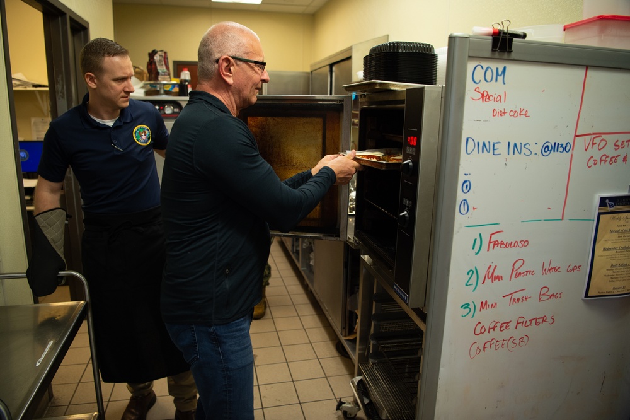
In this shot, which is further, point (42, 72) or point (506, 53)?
point (42, 72)

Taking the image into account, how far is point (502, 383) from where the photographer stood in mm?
1435

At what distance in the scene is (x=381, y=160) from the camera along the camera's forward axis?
5.01 feet

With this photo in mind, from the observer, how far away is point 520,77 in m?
1.21

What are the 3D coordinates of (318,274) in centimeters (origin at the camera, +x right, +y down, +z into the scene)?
(3, 48, 321)

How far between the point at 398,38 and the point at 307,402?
8.49 feet

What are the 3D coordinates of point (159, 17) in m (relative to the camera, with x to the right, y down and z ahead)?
(-2.04, -2.52, 5.71)

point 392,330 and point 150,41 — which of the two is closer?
point 392,330

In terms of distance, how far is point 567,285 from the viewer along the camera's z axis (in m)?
1.40

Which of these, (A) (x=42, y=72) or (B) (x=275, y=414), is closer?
(B) (x=275, y=414)

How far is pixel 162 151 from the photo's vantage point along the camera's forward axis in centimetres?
217

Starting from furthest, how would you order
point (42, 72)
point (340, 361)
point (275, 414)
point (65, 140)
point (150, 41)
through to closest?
point (150, 41)
point (42, 72)
point (340, 361)
point (275, 414)
point (65, 140)

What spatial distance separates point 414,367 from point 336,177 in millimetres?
1112

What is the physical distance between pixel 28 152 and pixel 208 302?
3.52 m

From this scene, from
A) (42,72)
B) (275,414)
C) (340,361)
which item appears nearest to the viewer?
(275,414)

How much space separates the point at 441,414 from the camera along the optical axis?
4.62 ft

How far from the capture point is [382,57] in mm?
1593

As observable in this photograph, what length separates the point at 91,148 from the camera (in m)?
1.84

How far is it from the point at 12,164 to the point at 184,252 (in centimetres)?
125

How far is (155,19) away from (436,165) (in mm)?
5558

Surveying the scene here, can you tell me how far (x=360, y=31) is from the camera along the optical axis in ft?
13.6

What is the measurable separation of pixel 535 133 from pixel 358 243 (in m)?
0.90

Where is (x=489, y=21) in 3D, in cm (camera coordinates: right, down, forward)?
(88, -96, 220)
